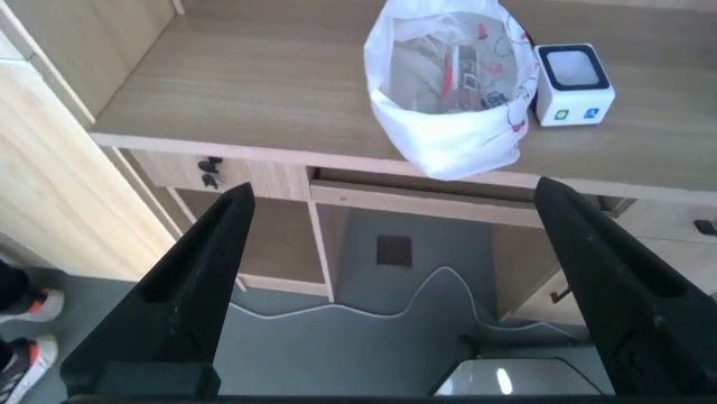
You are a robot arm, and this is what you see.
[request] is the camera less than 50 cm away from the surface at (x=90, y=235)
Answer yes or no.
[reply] No.
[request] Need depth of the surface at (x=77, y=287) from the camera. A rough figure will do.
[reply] Around 122 cm.
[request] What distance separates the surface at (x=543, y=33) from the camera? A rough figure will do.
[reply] Roughly 69 cm from the viewpoint.
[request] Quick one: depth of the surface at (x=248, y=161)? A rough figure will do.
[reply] 56 cm from the camera.
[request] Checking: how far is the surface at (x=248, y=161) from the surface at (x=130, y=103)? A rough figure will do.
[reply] 20 cm
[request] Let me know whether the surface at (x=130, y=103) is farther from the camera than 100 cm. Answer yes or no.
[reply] No.
